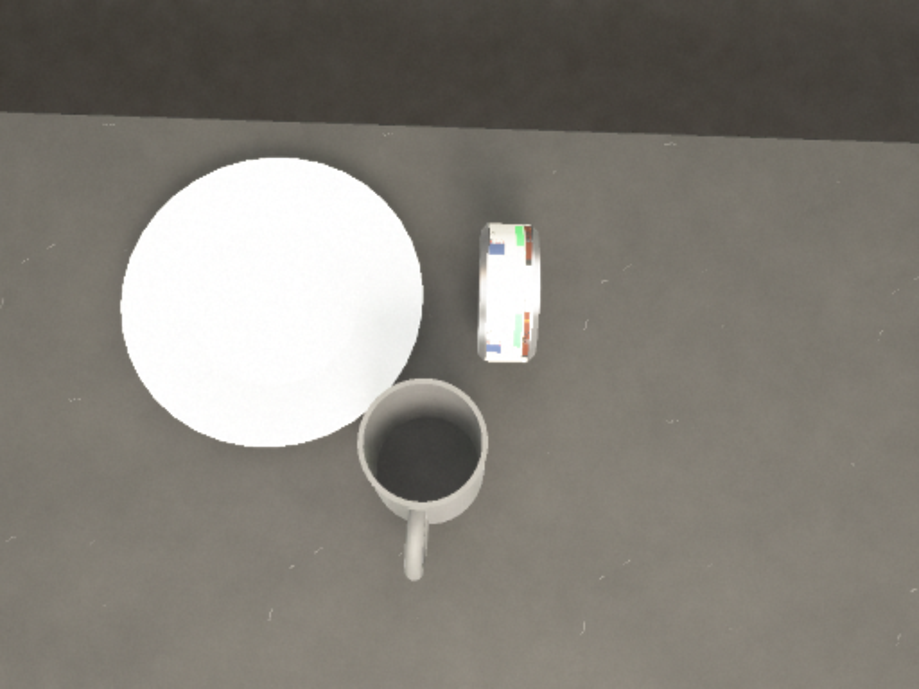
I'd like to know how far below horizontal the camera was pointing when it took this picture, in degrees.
76 degrees.

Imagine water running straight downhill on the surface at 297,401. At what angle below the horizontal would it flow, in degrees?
18 degrees.

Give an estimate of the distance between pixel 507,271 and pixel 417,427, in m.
0.13 metres.

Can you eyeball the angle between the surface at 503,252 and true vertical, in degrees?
72 degrees.

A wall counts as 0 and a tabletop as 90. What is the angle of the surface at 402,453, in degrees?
90 degrees.

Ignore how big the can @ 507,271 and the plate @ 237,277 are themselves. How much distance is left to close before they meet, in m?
0.04 metres.

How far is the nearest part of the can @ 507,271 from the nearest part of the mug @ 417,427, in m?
0.04 metres.

